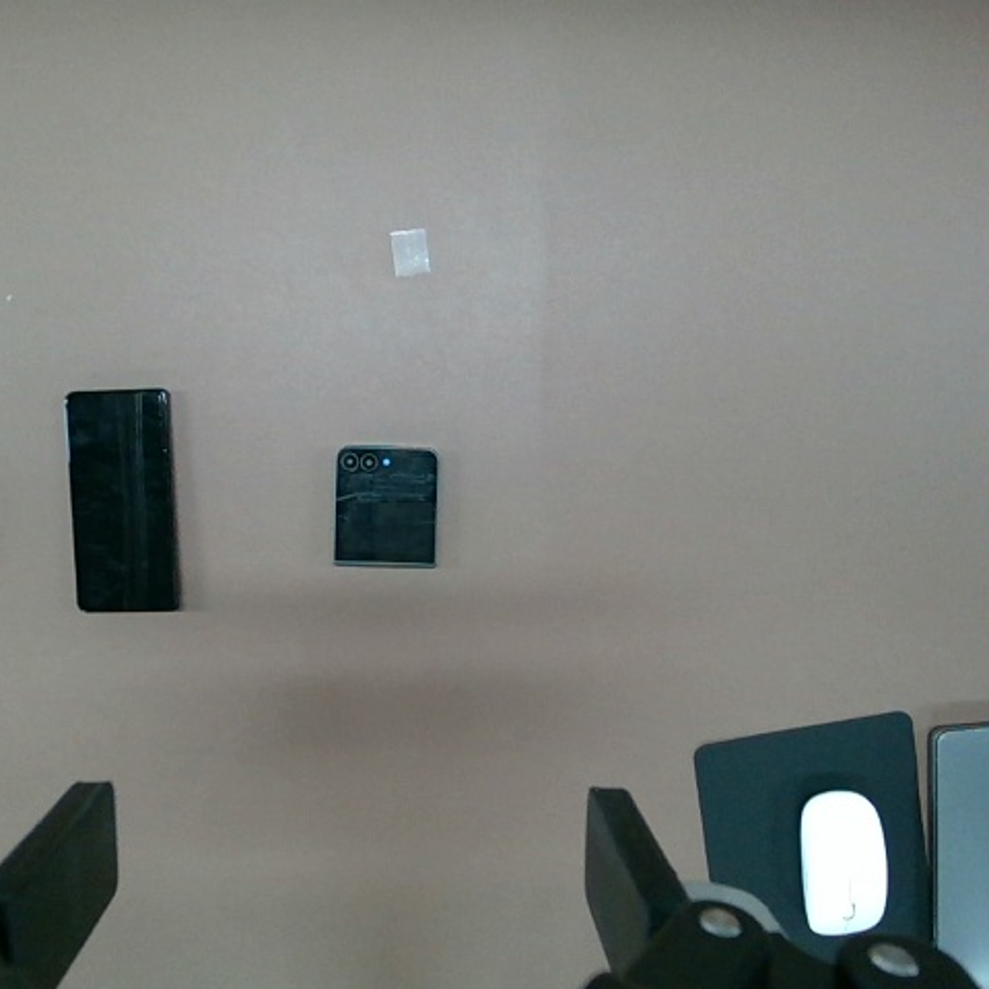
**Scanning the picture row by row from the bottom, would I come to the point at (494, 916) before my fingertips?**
yes

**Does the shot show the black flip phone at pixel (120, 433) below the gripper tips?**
no

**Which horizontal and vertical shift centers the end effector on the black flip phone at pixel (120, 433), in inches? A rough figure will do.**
7 to the left, 3 up

